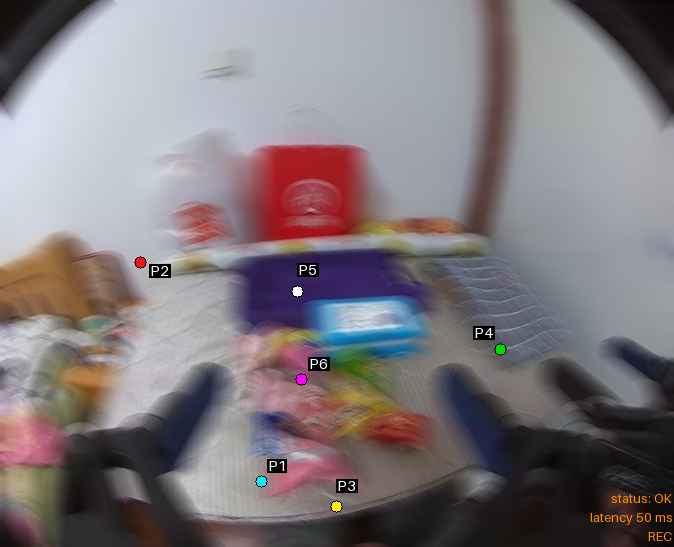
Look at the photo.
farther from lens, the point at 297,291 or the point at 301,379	point at 297,291
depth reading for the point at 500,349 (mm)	387
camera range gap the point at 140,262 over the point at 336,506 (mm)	469
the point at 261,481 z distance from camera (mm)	228
